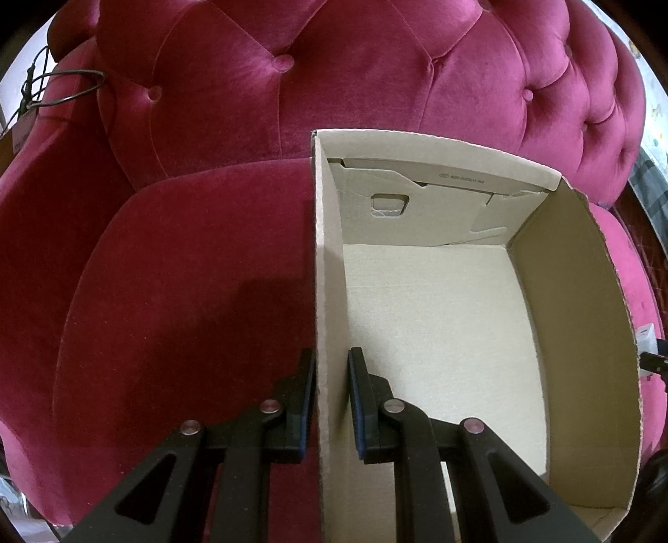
[request] Can you tell if the point at column 285, row 228 is more than 0.11 meters away from the camera?
A) No
B) Yes
[reply] B
[request] What distance is the point at column 306, row 124 from the camera at?
A) 0.295 meters
B) 0.150 meters
C) 0.580 meters
[reply] A
[request] Where along the depth axis is the point at column 539, row 211, counting from the camera?
A) 0.187 meters
B) 0.100 meters
[reply] A
[request] Find which of the point at column 403, row 171 and the point at column 143, row 123 lies farther from the camera.
A) the point at column 403, row 171
B) the point at column 143, row 123
[reply] B
[request] Give me the depth of the point at column 342, row 107.
A) 0.891 meters
B) 0.278 meters
C) 0.498 meters
[reply] B
[request] Can you estimate how far the point at column 342, row 107 is from the point at column 306, row 124?
A) 0.099 meters
B) 0.050 meters
[reply] B
[request] what depth is the point at column 164, row 141 at
A) 1.191 meters
B) 0.279 meters
C) 0.576 meters
[reply] B
[request] How much is the distance from the point at column 164, row 141 to the point at column 539, row 211?
A) 0.459 meters
B) 0.178 meters
C) 0.286 meters
D) 0.111 meters
[reply] A
